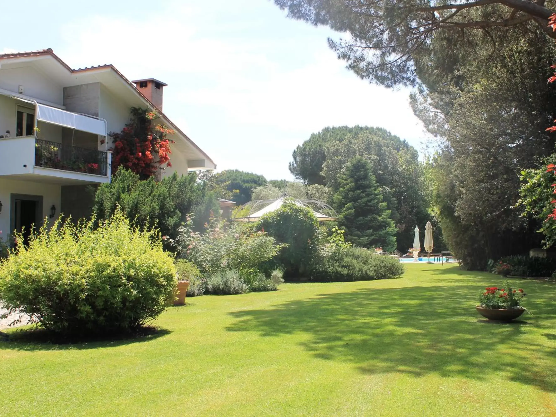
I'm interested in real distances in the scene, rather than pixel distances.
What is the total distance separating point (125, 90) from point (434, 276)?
14.6 meters

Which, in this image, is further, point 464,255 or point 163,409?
point 464,255

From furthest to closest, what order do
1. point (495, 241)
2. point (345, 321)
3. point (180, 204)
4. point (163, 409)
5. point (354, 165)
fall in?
1. point (354, 165)
2. point (495, 241)
3. point (180, 204)
4. point (345, 321)
5. point (163, 409)

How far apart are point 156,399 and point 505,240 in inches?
896

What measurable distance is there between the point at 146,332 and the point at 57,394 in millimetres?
3334

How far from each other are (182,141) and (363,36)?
35.8 ft

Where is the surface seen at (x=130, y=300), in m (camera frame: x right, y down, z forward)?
(-2.23, 1.38, 7.64)

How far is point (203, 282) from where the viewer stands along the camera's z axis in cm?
1480

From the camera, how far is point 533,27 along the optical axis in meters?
17.1

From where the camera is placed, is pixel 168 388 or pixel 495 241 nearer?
pixel 168 388

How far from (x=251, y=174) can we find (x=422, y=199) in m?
34.4

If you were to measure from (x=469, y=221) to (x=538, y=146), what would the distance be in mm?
5006

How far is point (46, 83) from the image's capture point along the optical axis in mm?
18968

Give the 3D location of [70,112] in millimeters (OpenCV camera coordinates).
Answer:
(-7586, -3508, 18524)

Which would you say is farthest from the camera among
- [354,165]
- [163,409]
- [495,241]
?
[354,165]

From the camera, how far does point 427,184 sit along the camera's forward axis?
4911cm

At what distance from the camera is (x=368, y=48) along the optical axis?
52.5 feet

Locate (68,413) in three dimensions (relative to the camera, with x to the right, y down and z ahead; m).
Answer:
(-1.86, 1.82, 4.51)

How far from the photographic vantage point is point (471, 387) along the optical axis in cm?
518

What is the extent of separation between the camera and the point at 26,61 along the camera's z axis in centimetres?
1744

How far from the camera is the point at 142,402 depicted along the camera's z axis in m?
4.80

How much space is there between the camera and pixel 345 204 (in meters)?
41.5

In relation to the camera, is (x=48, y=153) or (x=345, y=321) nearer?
(x=345, y=321)
